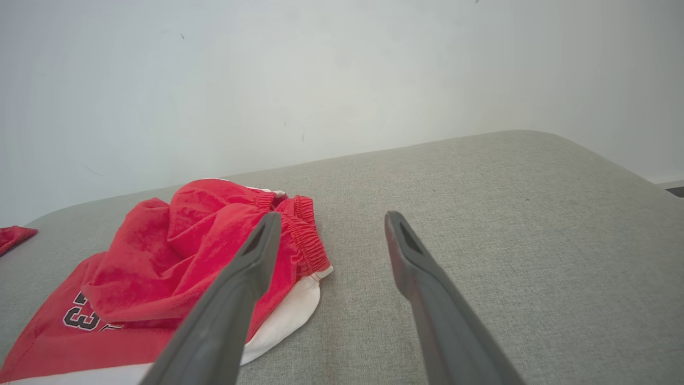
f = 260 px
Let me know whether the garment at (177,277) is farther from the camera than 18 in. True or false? False.
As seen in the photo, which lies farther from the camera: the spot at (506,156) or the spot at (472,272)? The spot at (506,156).
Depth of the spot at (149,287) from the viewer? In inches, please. Approx. 7.2 in.
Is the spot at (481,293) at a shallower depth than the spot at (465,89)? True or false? True.
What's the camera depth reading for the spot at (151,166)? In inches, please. Approx. 24.2 in.
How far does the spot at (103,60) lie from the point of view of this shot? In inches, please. Approx. 19.7 in.
